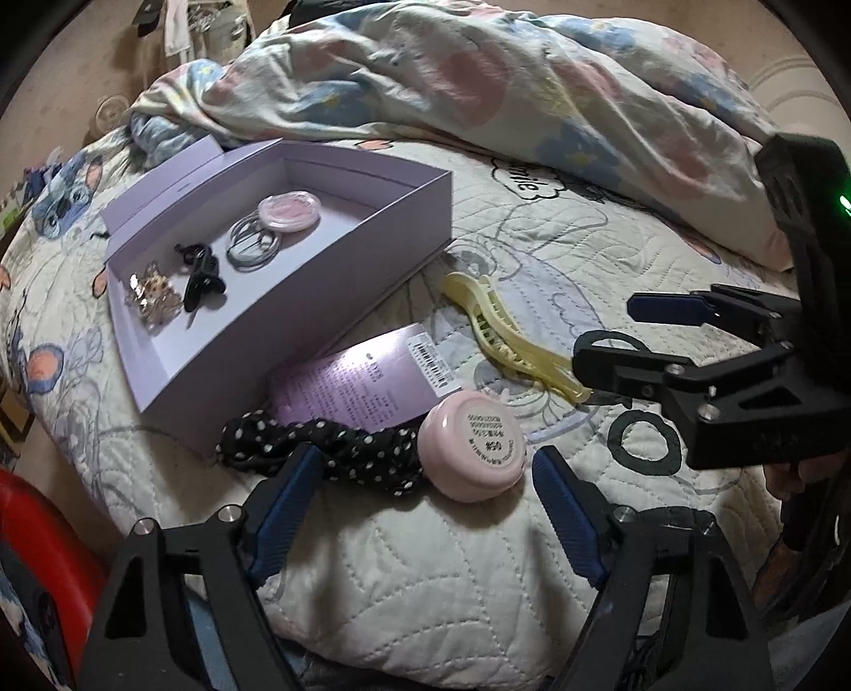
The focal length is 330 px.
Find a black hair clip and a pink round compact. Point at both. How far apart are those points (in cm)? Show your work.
Black hair clip: pixel (205, 279), depth ≈ 20.0 cm
Pink round compact: pixel (471, 445), depth ≈ 12.8 cm
Offset across the image ≈ 20.6 cm
Depth offset = 20.0 - 12.8 = 7.2 cm
Distance = √(offset across the image² + depth offset²) = √(20.6² + 7.2²) = 21.8 cm
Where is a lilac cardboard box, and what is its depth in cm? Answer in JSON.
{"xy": [196, 372], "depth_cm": 11.5}
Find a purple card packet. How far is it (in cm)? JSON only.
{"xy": [388, 380], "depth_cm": 16.2}
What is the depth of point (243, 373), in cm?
13.8
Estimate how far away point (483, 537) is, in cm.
12.6
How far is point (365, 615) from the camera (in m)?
0.105
